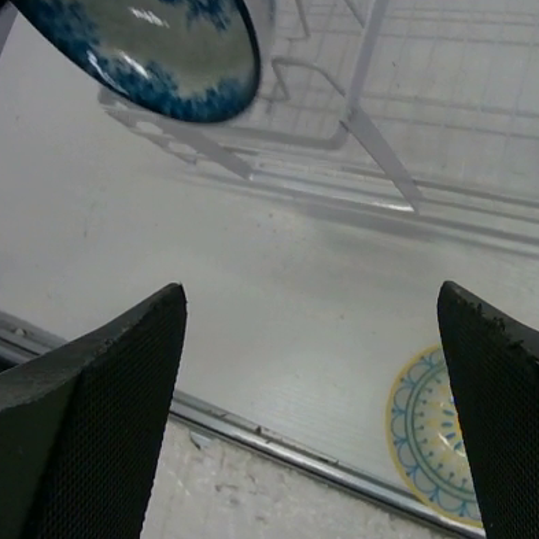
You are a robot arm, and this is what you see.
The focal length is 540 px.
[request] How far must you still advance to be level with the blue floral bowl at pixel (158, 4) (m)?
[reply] Looking down the gripper's axis, the fingertips are behind the blue floral bowl at pixel (158, 4) by 0.128m.
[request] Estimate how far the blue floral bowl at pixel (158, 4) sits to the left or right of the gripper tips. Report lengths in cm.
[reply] The left-right offset of the blue floral bowl at pixel (158, 4) with respect to the end effector is 6.4cm to the left.
